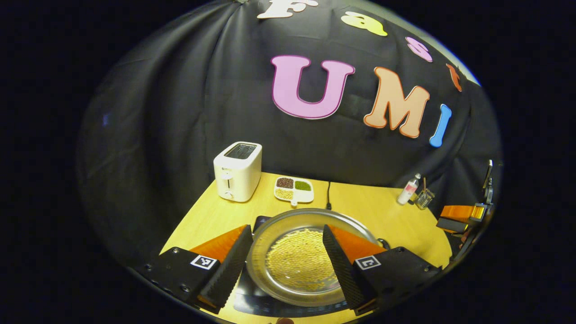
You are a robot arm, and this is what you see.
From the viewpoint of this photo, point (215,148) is 60 centimeters away.
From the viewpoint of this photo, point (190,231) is 30 centimeters away.
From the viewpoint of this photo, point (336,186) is 63 centimeters away.
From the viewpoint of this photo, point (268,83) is 47 centimeters away.
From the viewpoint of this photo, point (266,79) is 46 centimeters away.
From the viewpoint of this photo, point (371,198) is 57 centimeters away.
